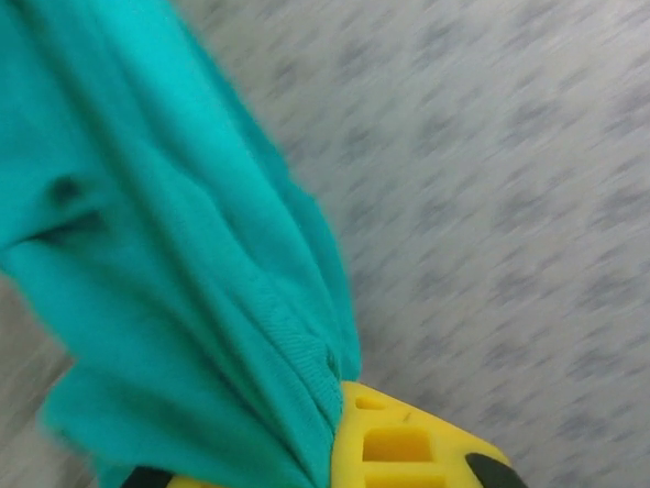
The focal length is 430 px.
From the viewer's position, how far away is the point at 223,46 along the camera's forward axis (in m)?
0.514

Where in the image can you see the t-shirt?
(152, 267)

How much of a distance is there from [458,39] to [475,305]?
28.2 centimetres

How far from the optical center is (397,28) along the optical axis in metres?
0.426

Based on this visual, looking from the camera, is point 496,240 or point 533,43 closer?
point 533,43

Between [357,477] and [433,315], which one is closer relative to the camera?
[357,477]

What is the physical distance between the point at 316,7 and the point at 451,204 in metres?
0.255

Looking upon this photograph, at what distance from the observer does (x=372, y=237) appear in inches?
20.40

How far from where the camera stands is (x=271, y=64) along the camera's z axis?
0.497 metres

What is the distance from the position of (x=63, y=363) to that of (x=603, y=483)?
600 millimetres

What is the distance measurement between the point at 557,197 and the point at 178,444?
439mm

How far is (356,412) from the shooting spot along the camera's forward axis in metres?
0.077

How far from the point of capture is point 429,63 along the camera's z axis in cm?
42.5

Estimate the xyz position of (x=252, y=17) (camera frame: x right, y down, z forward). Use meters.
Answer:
(-0.083, -0.259, 0.487)

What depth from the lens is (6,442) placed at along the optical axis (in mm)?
321

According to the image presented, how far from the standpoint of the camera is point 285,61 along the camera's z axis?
0.488 metres

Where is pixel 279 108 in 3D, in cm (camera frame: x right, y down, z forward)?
(-5.4, -16.2, 51.1)

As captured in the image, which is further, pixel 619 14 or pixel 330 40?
pixel 330 40
